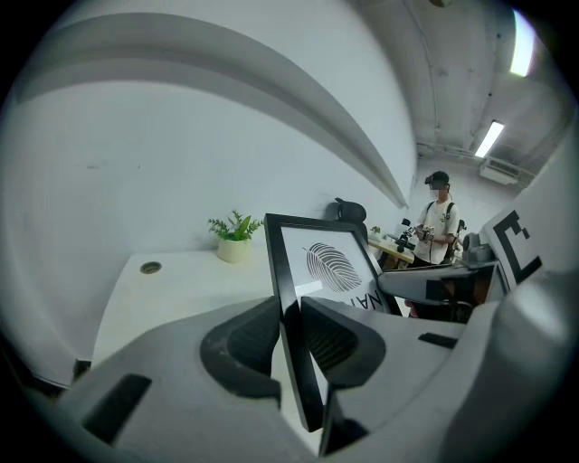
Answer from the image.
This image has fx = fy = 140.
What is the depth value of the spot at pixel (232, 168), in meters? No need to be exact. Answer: 0.46 m
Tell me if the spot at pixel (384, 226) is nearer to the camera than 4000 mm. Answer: yes
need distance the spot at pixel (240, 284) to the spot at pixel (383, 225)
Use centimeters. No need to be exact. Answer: 259 cm
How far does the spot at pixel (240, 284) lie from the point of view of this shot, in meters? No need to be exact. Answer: 0.35 m
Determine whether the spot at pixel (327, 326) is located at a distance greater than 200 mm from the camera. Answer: no
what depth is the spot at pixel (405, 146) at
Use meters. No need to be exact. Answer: 1.48 m
